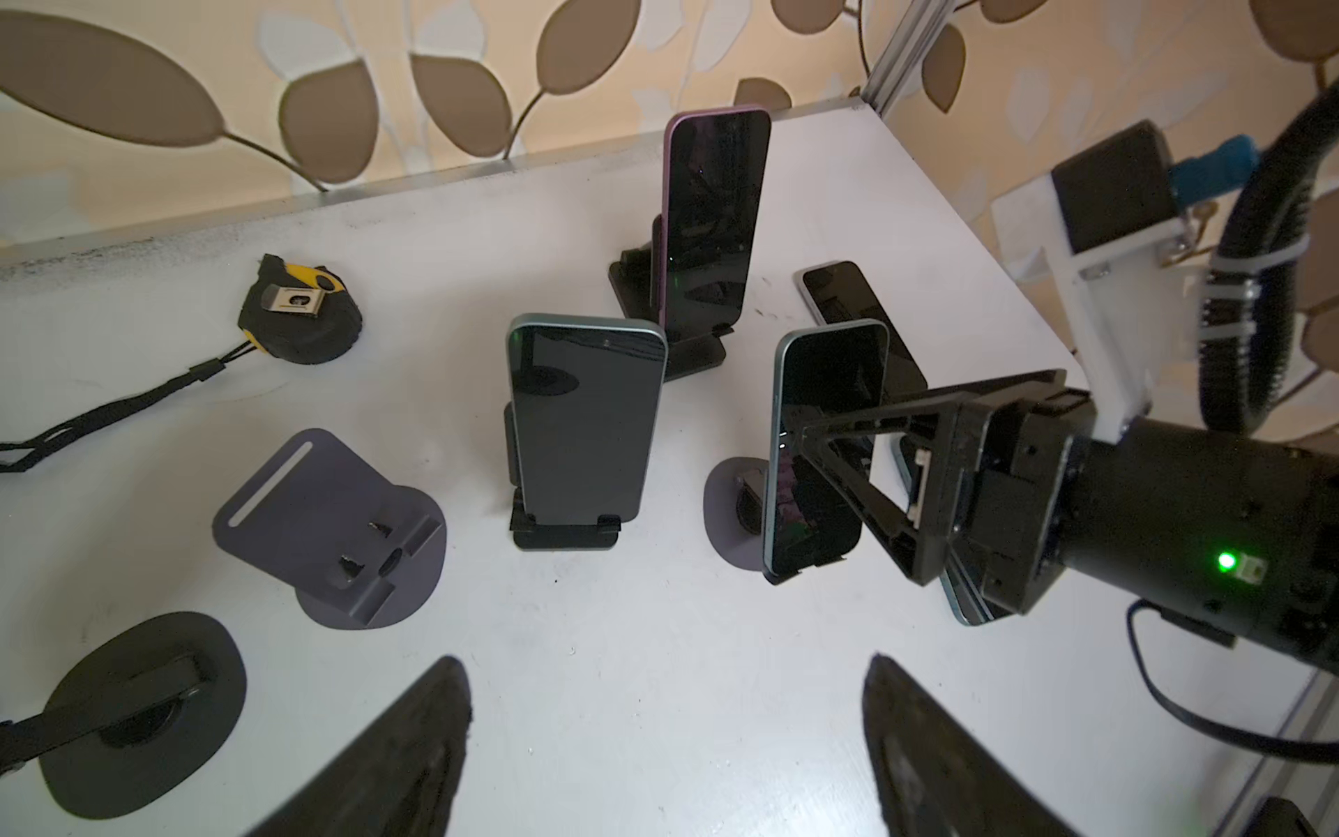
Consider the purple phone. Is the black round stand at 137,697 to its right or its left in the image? left
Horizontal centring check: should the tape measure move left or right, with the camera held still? right
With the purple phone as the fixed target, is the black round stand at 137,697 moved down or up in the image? up
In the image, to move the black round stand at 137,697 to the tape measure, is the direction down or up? up
